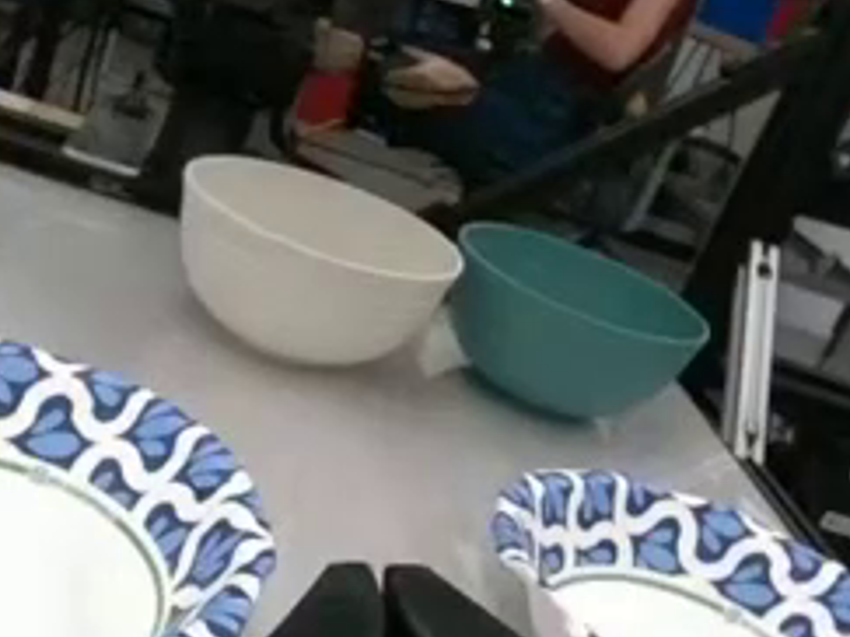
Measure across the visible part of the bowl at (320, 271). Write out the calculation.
Real size ≈ 13.4 cm
Edges: (182, 219), (429, 318)
Size in pixels = √((429 - 182)² + (318 - 219)²) = 266 px
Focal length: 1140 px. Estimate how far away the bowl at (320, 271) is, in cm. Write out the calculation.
Depth = focal length × real size / size in pixels = 1140 × 13.4 / 266 = 57.4 cm
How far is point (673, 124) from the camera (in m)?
0.72
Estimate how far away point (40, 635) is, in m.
0.35
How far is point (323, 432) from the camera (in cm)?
54.9
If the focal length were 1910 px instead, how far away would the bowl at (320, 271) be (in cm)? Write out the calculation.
Depth = focal length × real size / size in pixels = 1910 × 13.4 / 266 = 96.2 cm
